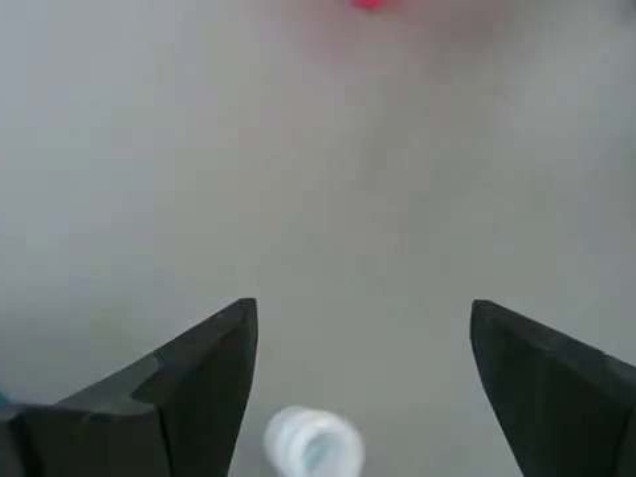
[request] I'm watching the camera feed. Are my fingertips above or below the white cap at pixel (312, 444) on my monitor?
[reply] above
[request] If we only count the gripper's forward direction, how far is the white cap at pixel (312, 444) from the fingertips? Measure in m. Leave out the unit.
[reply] 0.069
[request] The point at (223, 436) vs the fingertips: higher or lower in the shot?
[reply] lower
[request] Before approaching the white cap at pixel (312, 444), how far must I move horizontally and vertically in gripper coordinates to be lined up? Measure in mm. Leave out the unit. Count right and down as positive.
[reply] [-18, 112]
